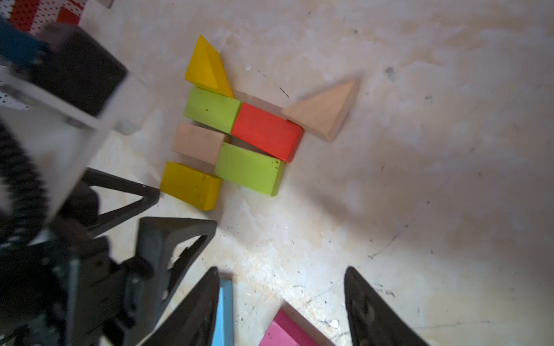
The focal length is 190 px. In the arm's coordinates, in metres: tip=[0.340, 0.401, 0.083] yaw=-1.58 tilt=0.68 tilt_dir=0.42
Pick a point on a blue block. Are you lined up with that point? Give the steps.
Blue block: pixel (224, 314)
Going straight down, the gripper lands at: (306, 248)
Gap right in the image ≈ -0.070 m
Gap up in the image ≈ -0.056 m
Image right, in the arm's axes = (cos(yaw), sin(yaw)) = (cos(-1.58), sin(-1.58)) = (-0.009, -1.000)
Image up, in the arm's axes = (-sin(yaw), cos(yaw)) = (1.000, -0.009)
Move = gap right × image right + gap up × image up = -0.070 × (-0.009, -1.000) + (-0.056) × (1.000, -0.009) = (-0.055, 0.071) m
Goal = tip + move = (0.340, 0.401) + (-0.055, 0.071) = (0.285, 0.472) m
Length of the move = √((-0.055)² + 0.071²) = 0.090 m
Lined up (within 0.02 m)? 0.090 ≥ 0.02, so no
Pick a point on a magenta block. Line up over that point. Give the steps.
Magenta block: pixel (285, 329)
Going straight down, the gripper lands at: (306, 248)
Gap right in the image ≈ -0.015 m
Gap up in the image ≈ -0.054 m
Image right, in the arm's axes = (cos(yaw), sin(yaw)) = (cos(-1.58), sin(-1.58)) = (-0.009, -1.000)
Image up, in the arm's axes = (-sin(yaw), cos(yaw)) = (1.000, -0.009)
Move = gap right × image right + gap up × image up = -0.015 × (-0.009, -1.000) + (-0.054) × (1.000, -0.009) = (-0.054, 0.015) m
Goal = tip + move = (0.340, 0.401) + (-0.054, 0.015) = (0.286, 0.416) m
Length of the move = √((-0.054)² + 0.015²) = 0.056 m
Lined up to begin with (within 0.02 m)? 0.056 ≥ 0.02, so no
